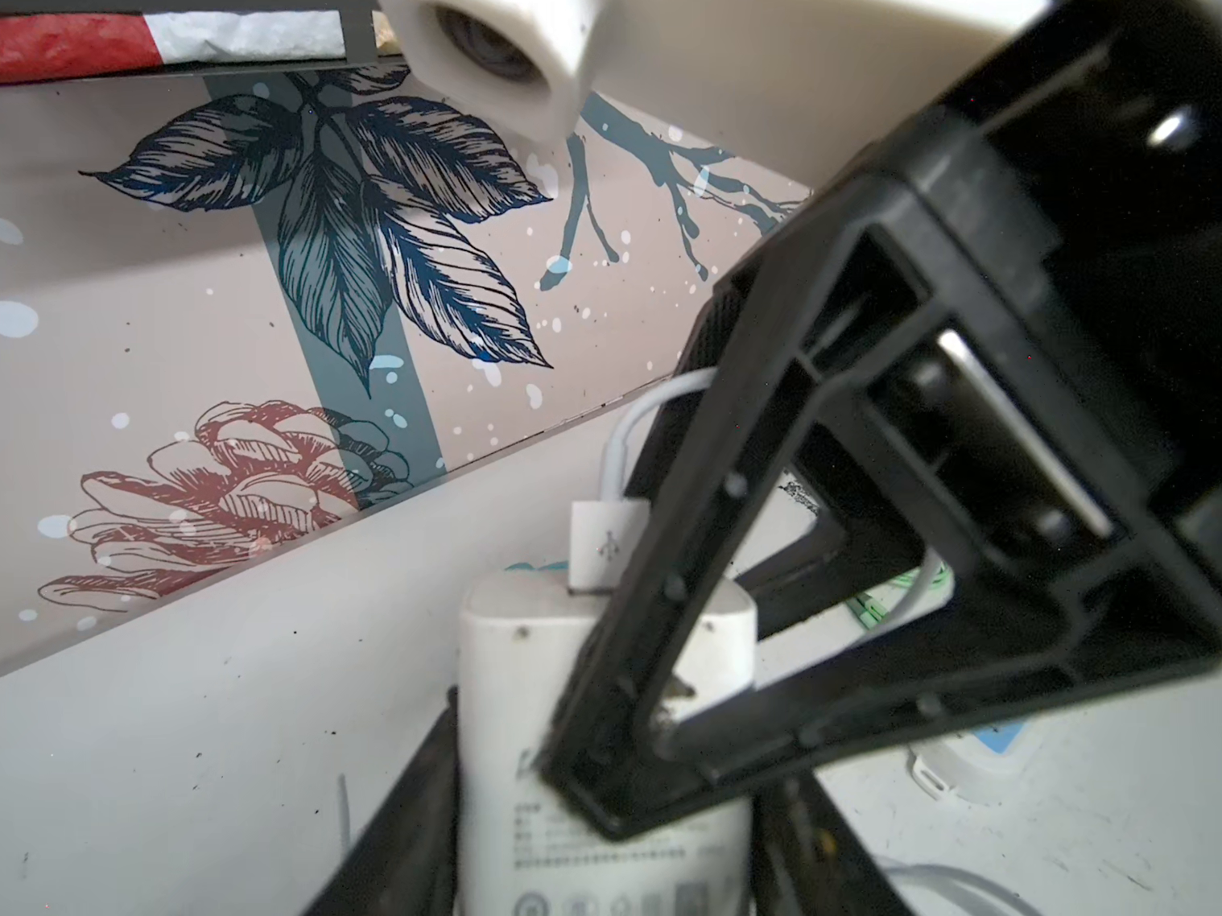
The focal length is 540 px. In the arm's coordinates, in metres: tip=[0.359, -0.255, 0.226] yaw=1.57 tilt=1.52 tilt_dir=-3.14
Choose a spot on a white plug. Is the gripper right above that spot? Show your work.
White plug: pixel (604, 543)
Going straight down, the gripper lands at: (603, 729)
Offset right in the picture ≈ 0.002 m
Offset up in the picture ≈ 0.009 m
Picture right, in the arm's axes = (cos(yaw), sin(yaw)) = (cos(1.57), sin(1.57)) = (0.001, 1.000)
Picture up, in the arm's axes = (-sin(yaw), cos(yaw)) = (-1.000, 0.001)
Move = offset right × picture right + offset up × picture up = 0.002 × (0.001, 1.000) + 0.009 × (-1.000, 0.001) = (-0.009, 0.002) m
Goal = tip + move = (0.359, -0.255) + (-0.009, 0.002) = (0.350, -0.253) m
Distance to move = √((-0.009)² + 0.002²) = 0.009 m
Lined up (within 0.02 m)? 0.009 < 0.02, so yes
